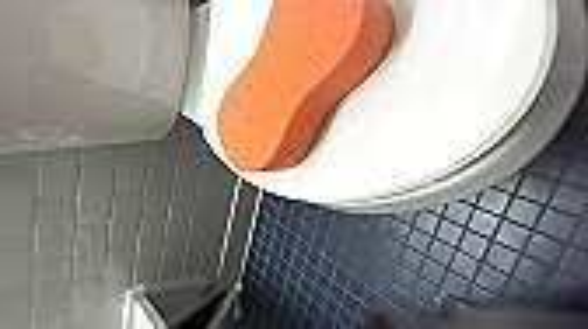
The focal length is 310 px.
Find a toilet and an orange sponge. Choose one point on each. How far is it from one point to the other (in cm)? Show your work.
Toilet: pixel (456, 110), depth ≈ 26.6 cm
Orange sponge: pixel (327, 43), depth ≈ 27.3 cm
Difference in the image plane ≈ 12.8 cm
Depth difference = 27.3 − 26.6 = 0.7 cm
Distance = √(difference in the image plane² + depth difference²) = √(12.8² + 0.7²) = 12.8 cm
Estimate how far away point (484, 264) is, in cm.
62.8
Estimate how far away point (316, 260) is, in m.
0.940
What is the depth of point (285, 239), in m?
1.035
